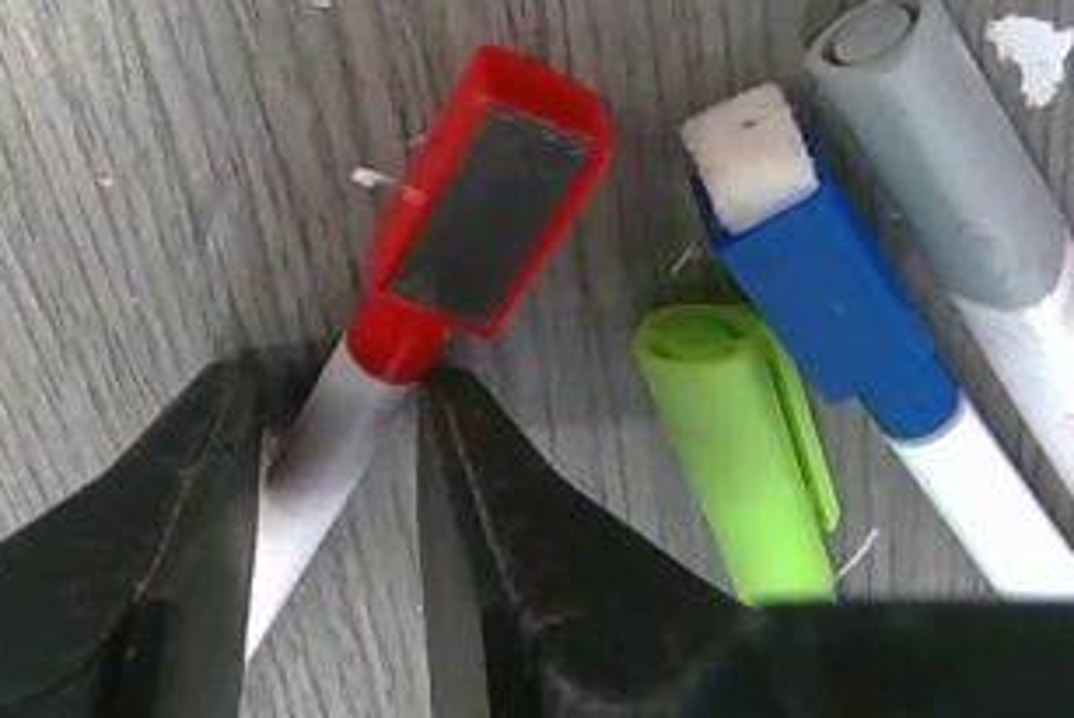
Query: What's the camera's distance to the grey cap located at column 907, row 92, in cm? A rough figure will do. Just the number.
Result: 12
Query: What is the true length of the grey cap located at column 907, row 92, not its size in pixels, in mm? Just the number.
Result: 32
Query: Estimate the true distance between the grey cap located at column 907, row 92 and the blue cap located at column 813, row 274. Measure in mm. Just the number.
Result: 18
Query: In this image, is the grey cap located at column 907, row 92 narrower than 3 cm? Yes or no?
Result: yes
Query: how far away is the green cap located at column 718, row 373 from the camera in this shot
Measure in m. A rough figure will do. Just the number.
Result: 0.13
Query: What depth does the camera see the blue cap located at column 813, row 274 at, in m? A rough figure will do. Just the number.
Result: 0.12
